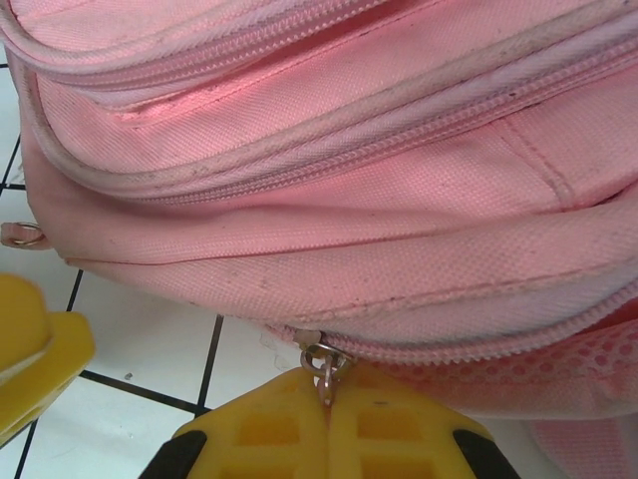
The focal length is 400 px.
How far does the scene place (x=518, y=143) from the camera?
0.083 m

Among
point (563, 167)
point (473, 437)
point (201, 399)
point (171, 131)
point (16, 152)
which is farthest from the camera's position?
point (16, 152)

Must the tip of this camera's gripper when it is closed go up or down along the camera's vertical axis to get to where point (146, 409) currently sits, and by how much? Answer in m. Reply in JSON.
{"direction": "down", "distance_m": 0.045}

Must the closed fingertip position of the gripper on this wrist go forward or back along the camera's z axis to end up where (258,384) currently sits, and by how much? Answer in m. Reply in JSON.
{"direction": "forward", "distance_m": 0.077}

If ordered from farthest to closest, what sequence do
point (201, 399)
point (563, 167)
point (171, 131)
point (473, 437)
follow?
point (201, 399), point (171, 131), point (563, 167), point (473, 437)

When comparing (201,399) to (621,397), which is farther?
(201,399)

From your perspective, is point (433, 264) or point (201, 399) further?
point (201, 399)

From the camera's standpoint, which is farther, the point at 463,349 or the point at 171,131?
the point at 171,131

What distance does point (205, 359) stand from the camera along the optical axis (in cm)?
18.2

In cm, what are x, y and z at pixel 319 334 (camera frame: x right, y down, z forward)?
(0.0, 2.0, 8.7)

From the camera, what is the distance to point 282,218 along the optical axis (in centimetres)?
9.2

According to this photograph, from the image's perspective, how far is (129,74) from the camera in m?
0.100

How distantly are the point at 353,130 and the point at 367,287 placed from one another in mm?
34

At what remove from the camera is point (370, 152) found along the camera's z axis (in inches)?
3.42

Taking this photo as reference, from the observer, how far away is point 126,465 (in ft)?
0.600

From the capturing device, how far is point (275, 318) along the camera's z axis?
0.086m

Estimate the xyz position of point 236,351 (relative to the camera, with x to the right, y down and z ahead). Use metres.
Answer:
(-0.037, 0.049, 0.177)

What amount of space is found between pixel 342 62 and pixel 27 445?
0.247 m

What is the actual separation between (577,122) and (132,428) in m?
0.211

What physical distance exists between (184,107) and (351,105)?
47mm

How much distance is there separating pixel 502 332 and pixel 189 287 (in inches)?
2.78

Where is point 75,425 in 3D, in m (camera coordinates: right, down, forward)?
(-0.124, 0.092, 0.198)

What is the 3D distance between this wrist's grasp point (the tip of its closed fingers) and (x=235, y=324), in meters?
0.097

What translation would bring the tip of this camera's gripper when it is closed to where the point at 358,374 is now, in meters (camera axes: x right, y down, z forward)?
(0.006, -0.006, -0.009)

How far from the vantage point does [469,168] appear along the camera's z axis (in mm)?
82

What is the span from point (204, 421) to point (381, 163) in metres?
0.062

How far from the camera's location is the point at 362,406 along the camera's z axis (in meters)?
0.071
